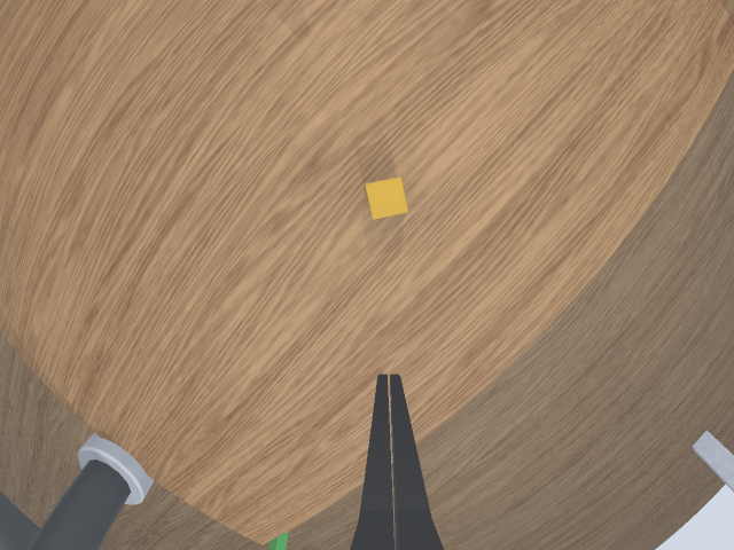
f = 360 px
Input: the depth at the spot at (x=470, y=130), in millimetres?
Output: 213mm.
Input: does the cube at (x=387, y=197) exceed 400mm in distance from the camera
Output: No.
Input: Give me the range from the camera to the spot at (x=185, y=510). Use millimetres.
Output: 1592mm.
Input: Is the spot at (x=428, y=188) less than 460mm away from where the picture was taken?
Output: Yes.
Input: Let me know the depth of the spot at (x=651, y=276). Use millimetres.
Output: 1246mm.
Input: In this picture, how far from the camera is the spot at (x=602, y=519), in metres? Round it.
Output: 1.74m.
